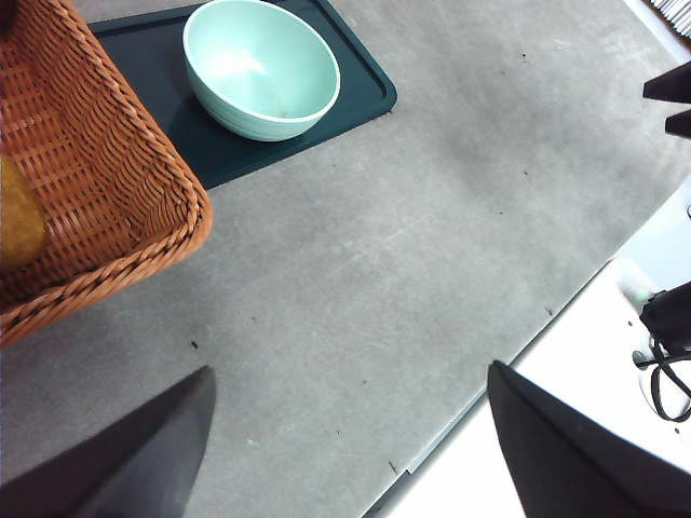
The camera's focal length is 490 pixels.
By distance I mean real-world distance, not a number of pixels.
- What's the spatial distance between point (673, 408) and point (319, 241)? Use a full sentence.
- The vector from point (673, 408) to point (319, 241) has a length of 0.380 m.
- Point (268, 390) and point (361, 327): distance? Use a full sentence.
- Measured in 3D, the distance from point (268, 390) to point (361, 327) is 0.086 m.
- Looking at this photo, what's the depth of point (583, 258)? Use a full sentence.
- The scene depth at point (583, 258) is 0.513 m.
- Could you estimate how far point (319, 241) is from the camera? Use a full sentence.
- The camera is separated from point (319, 241) by 0.393 m.
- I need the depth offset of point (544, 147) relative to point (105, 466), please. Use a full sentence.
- Seen from the camera, point (544, 147) lies further off than point (105, 466) by about 0.492 m.
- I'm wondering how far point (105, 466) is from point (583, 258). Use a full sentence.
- Going straight from point (583, 258) to point (105, 466) covers 0.518 m.
